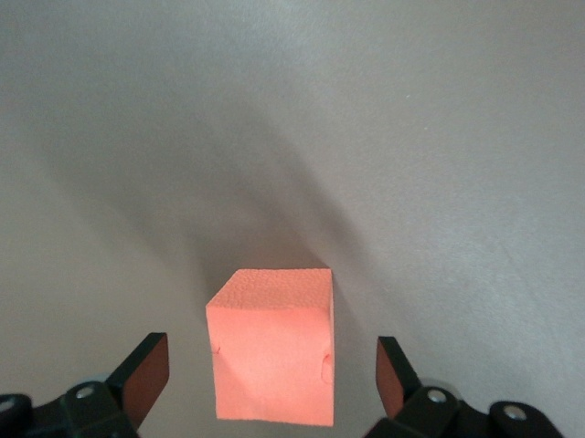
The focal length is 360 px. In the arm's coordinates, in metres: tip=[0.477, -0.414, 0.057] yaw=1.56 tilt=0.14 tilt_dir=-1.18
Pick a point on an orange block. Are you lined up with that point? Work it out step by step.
Orange block: at (272, 351)
Where the gripper would land: (273, 356)
Offset right in the picture ~ 0.001 m
Offset up in the picture ~ 0.005 m
Picture right, in the arm's axes = (cos(yaw), sin(yaw)) = (cos(1.56), sin(1.56)) = (0.011, 1.000)
Picture up, in the arm's axes = (-sin(yaw), cos(yaw)) = (-1.000, 0.011)
Move = offset right * picture right + offset up * picture up = 0.001 * (0.011, 1.000) + 0.005 * (-1.000, 0.011) = (-0.005, 0.001) m
New position = tip + move = (0.477, -0.414) + (-0.005, 0.001) = (0.472, -0.413) m
Length of the move = sqrt((-0.005)**2 + 0.001**2) = 0.005 m
Lined up (within 0.02 m)? 0.005 < 0.02, so yes
